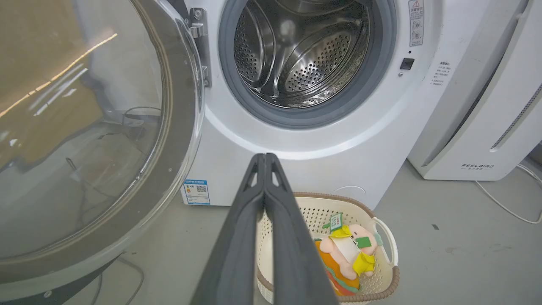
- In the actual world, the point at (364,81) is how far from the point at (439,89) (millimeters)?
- About 157 mm.
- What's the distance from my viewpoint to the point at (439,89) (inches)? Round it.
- 16 in.
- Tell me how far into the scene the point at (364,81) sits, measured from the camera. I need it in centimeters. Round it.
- It's 44 cm away.
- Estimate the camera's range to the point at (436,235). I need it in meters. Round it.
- The depth is 0.63 m.
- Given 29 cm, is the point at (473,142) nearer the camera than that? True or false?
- False.
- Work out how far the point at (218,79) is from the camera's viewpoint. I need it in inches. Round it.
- It's about 17 in away.
